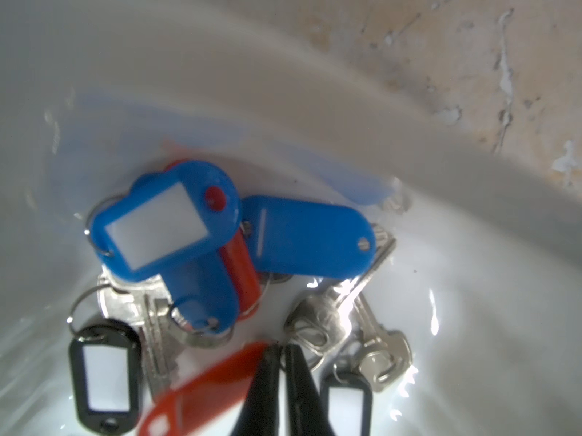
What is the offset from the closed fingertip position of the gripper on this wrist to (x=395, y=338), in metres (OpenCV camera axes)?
(0.044, -0.004, 0.006)

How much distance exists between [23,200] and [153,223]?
0.041 meters

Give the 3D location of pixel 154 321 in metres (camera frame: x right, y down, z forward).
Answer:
(-0.045, 0.032, 0.081)

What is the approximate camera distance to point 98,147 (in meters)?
0.071

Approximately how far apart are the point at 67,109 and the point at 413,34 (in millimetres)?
109

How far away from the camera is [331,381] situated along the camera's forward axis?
0.097m

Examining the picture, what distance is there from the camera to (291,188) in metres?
0.082

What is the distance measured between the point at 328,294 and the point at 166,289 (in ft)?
0.177

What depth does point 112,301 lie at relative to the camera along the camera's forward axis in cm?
7.9

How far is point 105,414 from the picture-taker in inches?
3.43

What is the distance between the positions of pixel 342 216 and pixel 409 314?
2.08 inches

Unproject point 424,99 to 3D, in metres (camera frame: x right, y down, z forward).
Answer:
(0.047, -0.039, 0.087)

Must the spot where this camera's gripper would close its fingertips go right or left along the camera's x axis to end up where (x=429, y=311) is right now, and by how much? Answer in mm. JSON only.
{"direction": "right", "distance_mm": 58}

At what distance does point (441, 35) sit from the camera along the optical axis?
0.083m

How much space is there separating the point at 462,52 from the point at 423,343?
4.18 inches

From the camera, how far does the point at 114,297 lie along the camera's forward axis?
3.11 inches

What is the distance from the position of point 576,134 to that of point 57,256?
0.195m

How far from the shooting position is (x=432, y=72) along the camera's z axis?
8.5 centimetres

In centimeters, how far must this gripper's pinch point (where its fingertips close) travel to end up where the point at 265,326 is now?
1.8

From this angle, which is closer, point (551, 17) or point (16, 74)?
point (16, 74)

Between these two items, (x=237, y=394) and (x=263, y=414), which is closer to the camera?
(x=263, y=414)

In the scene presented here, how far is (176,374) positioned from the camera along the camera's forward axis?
8.7cm

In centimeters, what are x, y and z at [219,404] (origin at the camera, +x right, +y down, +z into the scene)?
(-2.5, 6.0, 8.4)

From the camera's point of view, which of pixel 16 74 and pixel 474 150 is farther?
pixel 474 150
